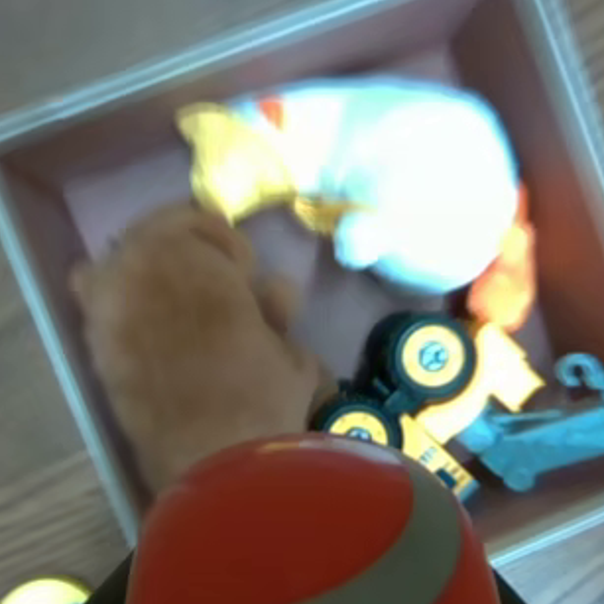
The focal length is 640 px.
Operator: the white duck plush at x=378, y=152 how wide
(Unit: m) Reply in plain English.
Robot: 0.064 m
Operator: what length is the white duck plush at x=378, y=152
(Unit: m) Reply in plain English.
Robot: 0.124 m or so.
